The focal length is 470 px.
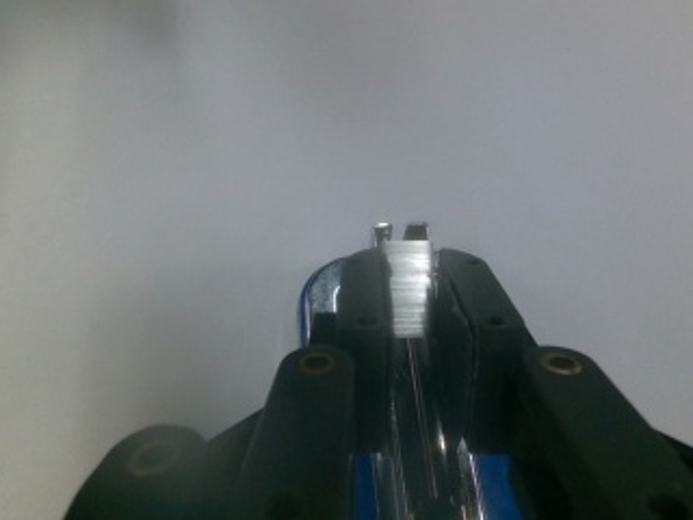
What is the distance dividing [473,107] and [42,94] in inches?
6.99

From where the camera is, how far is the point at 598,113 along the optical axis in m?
0.192

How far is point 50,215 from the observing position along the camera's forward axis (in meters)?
0.170

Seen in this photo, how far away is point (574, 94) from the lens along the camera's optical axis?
0.197 m

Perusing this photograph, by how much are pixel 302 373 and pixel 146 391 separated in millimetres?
93

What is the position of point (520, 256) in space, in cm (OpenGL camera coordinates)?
(6.1, 0.1, -16.2)

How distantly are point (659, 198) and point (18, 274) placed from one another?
0.753ft

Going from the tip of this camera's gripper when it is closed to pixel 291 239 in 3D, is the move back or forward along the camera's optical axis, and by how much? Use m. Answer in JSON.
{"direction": "forward", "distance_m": 0.053}

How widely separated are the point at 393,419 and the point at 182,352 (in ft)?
0.279

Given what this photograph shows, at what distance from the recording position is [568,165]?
0.180 metres

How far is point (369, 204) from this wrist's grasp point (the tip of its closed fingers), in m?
0.066

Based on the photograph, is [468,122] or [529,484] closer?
[529,484]

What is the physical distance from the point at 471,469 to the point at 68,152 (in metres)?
0.181

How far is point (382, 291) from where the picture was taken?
0.287 feet

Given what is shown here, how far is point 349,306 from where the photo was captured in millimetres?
84

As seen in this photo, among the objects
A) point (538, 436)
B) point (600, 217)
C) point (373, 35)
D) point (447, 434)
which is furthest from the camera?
point (373, 35)

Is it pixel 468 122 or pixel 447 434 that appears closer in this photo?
pixel 447 434

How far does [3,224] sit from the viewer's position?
16.9cm

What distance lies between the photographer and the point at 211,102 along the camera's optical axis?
0.195 meters

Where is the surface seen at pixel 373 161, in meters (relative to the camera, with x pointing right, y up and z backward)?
(0.011, 0.038, -0.181)

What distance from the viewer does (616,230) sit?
166 mm

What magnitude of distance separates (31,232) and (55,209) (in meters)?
0.011

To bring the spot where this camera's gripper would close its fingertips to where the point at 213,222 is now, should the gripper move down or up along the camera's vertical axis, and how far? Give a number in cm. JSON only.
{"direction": "up", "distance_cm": 2.0}

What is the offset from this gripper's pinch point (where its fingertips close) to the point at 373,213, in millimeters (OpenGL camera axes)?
(-4, 23, -58)

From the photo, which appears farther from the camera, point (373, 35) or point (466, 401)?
point (373, 35)

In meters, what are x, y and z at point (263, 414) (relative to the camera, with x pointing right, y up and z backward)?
(-0.011, -0.020, -0.061)

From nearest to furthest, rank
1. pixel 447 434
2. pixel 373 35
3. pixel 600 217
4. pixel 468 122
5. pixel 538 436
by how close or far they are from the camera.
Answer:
1. pixel 538 436
2. pixel 447 434
3. pixel 600 217
4. pixel 468 122
5. pixel 373 35
